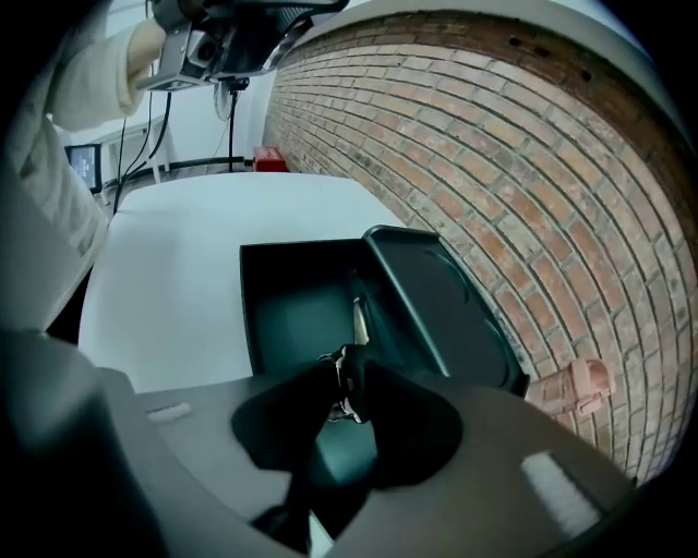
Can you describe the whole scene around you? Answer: My dark gripper reaches over a dark green box that sits on a white table beside a brick wall. A pinkish object is near the wall on the right, and a red object is in the background. At the upper left there is another piece of robotic equipment, with cables and a screen behind it.
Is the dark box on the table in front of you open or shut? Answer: The dark box is open.
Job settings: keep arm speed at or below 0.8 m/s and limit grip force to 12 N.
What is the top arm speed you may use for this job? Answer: I may move the arm at up to 0.8 m/s.
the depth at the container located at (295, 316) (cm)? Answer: 17.2
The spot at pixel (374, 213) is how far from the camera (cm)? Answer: 40.1
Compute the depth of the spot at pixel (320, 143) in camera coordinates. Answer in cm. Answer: 75.8
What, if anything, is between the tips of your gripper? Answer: Possibly a thin, pale object; it's unclear
